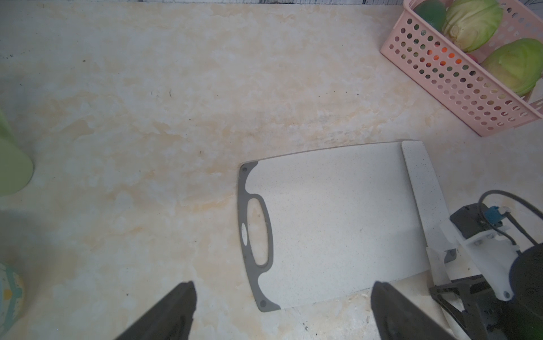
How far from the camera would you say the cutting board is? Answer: ~288 mm
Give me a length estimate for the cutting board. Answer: ~291 mm
